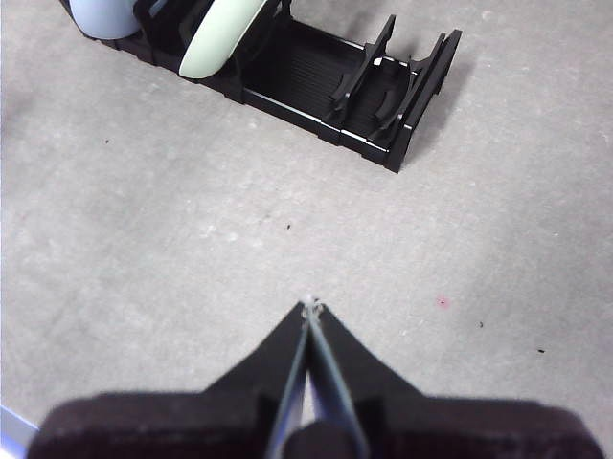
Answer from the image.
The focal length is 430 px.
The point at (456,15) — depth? I'd estimate 50.0 centimetres.
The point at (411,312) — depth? I'd estimate 38.7 centimetres.
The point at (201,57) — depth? I'd estimate 36.2 centimetres.
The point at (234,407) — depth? I'd estimate 5.6 centimetres.
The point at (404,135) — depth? I'd estimate 37.5 centimetres.
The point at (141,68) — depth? I'd estimate 48.7 centimetres.
